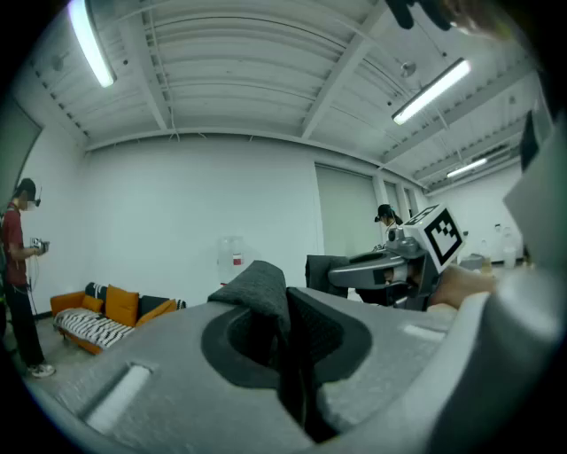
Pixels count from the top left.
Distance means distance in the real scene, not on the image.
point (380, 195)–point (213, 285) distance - 10.8 feet
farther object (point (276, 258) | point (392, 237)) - point (276, 258)
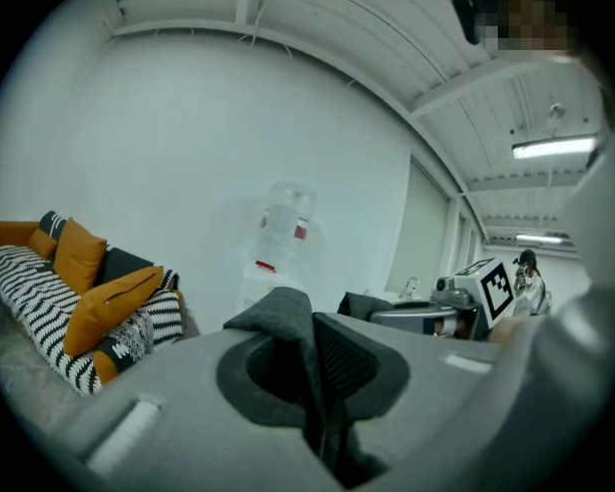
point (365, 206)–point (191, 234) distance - 4.2 feet
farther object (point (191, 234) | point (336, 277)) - point (336, 277)
